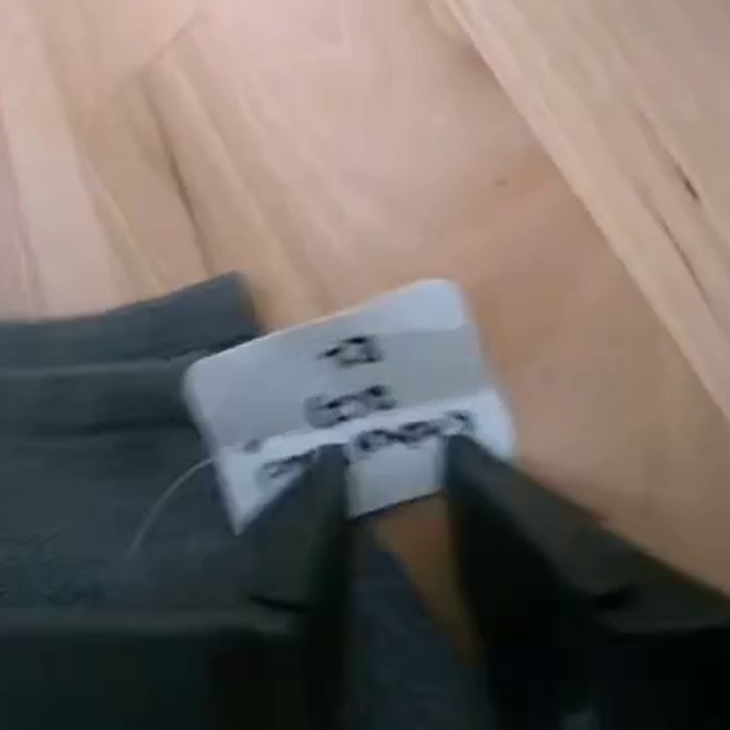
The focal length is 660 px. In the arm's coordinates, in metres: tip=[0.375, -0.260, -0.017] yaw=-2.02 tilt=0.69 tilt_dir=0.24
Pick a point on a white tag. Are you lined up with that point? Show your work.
White tag: pixel (353, 396)
Going straight down, the gripper lands at: (398, 485)
Offset right in the image: about -0.002 m
Offset up in the image: about 0.013 m
Image right, in the arm's axes = (cos(yaw), sin(yaw)) = (cos(-2.02), sin(-2.02)) = (-0.434, -0.901)
Image up, in the arm's axes = (-sin(yaw), cos(yaw)) = (0.901, -0.434)
Move = offset right * image right + offset up * image up = -0.002 * (-0.434, -0.901) + 0.013 * (0.901, -0.434) = (0.013, -0.004) m
New position = tip + move = (0.375, -0.260) + (0.013, -0.004) = (0.388, -0.264) m
Length of the move = sqrt(0.013^2 + (-0.004)^2) = 0.014 m
Lined up (within 0.02 m)? 0.014 < 0.02, so yes
